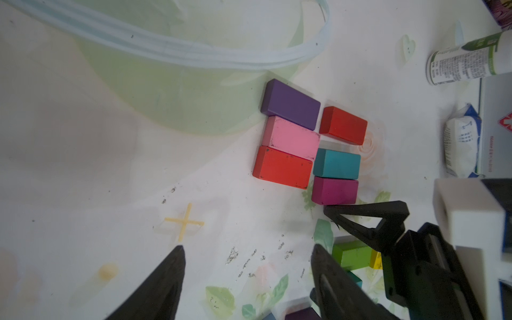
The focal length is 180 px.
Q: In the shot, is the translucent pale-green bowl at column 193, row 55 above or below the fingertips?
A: Above.
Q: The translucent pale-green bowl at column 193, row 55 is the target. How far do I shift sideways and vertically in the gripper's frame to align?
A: Left 4.7 cm; up 9.0 cm.
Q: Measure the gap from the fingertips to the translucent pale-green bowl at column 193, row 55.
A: About 14.6 cm.
